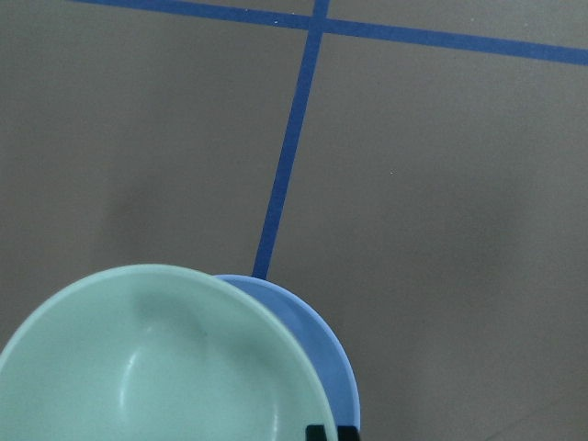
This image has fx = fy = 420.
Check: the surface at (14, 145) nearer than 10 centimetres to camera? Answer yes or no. no
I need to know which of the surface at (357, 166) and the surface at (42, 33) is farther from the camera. the surface at (42, 33)
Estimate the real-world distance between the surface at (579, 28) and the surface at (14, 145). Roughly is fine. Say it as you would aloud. thirty-nine centimetres
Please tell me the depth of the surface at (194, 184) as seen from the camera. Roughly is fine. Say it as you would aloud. twenty-nine centimetres
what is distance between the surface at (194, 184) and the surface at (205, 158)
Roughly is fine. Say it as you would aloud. two centimetres
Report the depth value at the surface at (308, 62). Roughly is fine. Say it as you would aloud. twenty-nine centimetres
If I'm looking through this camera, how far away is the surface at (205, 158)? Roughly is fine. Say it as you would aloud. twenty-nine centimetres
